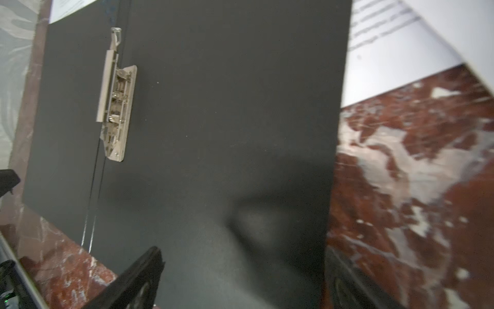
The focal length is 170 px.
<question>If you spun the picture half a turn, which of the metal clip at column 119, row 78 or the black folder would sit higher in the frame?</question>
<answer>the black folder</answer>
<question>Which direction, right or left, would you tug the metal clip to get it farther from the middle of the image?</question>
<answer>left</answer>
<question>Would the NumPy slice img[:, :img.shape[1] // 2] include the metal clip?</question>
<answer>yes</answer>
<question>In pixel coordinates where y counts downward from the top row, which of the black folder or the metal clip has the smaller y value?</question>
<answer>the metal clip</answer>
